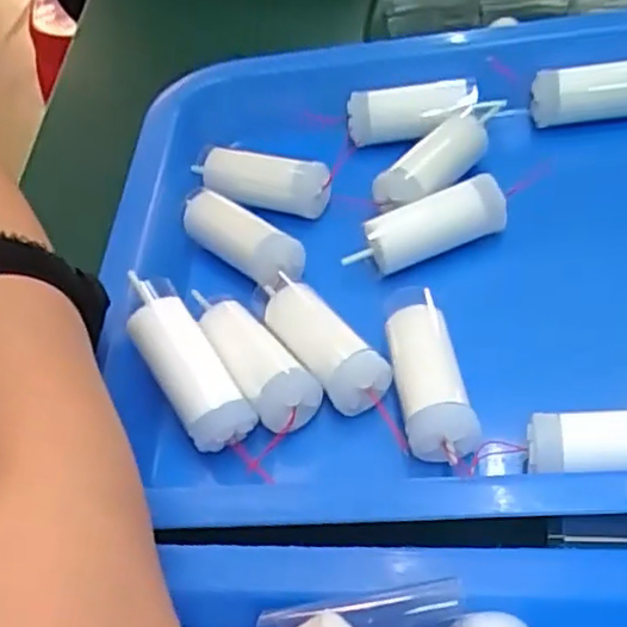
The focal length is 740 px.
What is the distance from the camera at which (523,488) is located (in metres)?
0.181

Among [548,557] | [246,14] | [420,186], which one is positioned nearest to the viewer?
[548,557]

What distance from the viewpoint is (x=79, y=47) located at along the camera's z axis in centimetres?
70.4

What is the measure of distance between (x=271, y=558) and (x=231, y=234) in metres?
0.139

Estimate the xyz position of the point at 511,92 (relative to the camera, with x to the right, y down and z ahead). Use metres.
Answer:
(0.082, -0.088, 0.319)

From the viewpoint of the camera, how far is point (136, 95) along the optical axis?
702mm

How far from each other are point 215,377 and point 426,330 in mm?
69

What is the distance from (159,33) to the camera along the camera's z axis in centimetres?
63.2

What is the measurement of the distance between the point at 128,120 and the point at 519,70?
495 millimetres

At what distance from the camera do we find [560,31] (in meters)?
0.315

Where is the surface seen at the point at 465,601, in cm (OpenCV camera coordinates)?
(3.7, 7.0, 16.9)

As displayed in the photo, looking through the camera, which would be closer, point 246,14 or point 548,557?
point 548,557

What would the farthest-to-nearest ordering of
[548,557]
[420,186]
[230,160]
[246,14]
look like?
[246,14]
[230,160]
[420,186]
[548,557]

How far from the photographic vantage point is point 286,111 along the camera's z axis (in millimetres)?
336

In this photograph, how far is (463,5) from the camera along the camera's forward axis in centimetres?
39.4

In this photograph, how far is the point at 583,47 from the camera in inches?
12.28

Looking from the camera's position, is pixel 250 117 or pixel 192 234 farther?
pixel 250 117

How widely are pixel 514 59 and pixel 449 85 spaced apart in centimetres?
2.7

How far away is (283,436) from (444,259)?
9.3 cm

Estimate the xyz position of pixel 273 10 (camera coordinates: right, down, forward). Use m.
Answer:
(-0.024, -0.195, 0.538)

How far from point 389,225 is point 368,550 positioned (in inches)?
5.00

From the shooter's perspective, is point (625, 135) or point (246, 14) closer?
point (625, 135)

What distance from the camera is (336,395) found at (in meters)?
0.232
